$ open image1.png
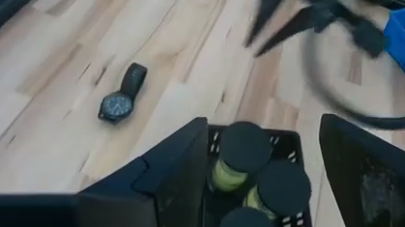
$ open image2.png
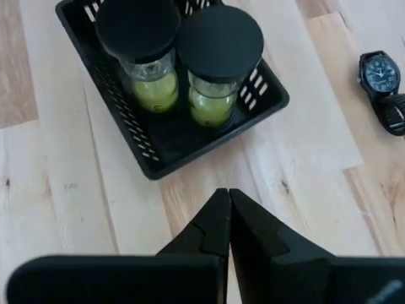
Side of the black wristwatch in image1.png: left.
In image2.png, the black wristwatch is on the right.
